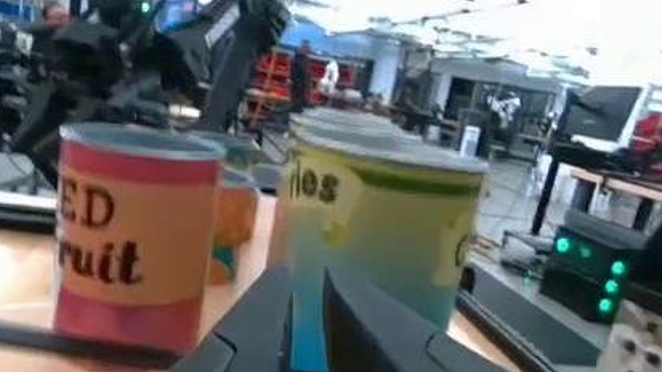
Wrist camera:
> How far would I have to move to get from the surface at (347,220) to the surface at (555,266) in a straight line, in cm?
Roughly 373.6 cm.
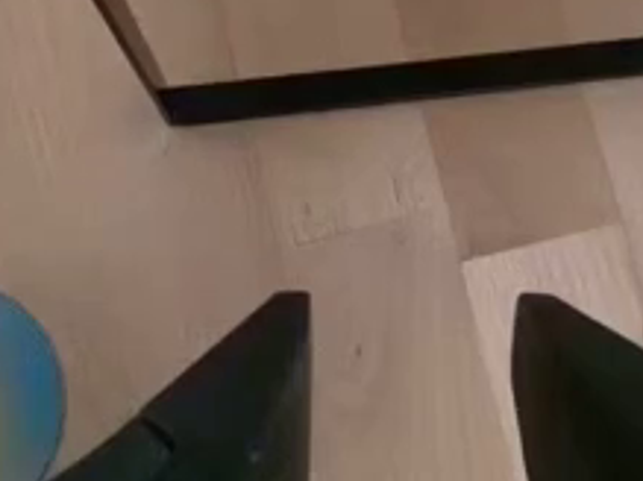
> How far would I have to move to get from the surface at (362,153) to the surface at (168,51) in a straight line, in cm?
Roughly 6.1 cm.
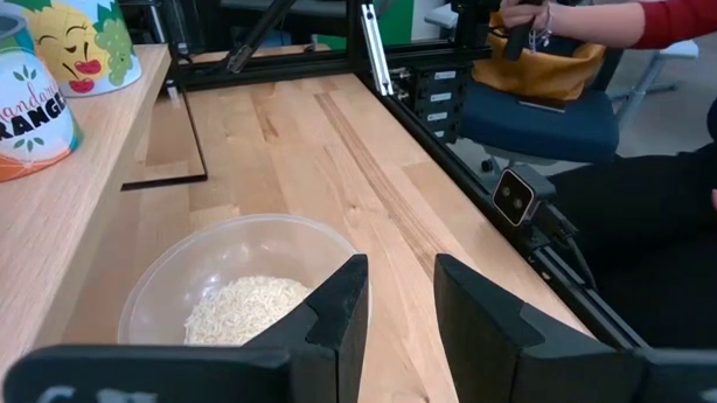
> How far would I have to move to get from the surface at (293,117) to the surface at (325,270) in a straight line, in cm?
Roughly 33.7 cm.
